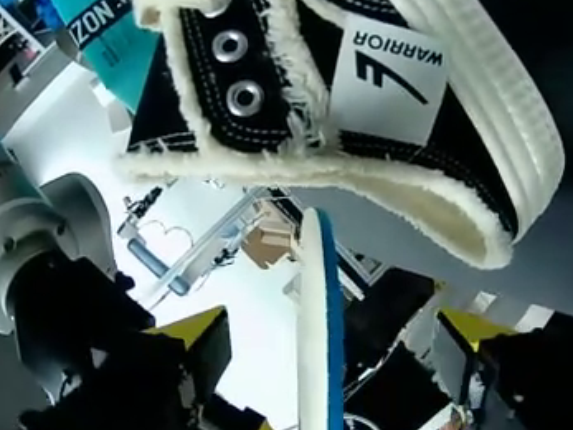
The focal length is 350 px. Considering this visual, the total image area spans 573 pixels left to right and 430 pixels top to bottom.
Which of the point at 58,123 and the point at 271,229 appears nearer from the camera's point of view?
the point at 271,229

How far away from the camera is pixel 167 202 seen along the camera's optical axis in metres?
2.765

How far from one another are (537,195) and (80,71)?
144.31 inches

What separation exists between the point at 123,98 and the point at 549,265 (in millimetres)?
525

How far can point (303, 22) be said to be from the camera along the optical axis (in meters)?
0.096

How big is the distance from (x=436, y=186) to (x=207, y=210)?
111.36 inches

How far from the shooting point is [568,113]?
0.092 meters

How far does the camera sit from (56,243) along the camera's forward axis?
189mm

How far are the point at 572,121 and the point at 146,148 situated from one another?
152 millimetres

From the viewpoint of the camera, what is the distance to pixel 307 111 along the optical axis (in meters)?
0.096

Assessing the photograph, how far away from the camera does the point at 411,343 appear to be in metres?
1.409

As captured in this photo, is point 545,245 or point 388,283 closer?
point 545,245

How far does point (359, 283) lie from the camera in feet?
4.816

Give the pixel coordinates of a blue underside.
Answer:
(317,384)

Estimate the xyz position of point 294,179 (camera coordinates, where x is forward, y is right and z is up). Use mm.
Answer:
(102, 2, 10)

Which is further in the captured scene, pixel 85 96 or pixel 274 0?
pixel 85 96

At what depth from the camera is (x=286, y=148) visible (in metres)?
0.095

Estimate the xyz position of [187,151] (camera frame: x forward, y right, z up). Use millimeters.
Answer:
(100, -30, 18)
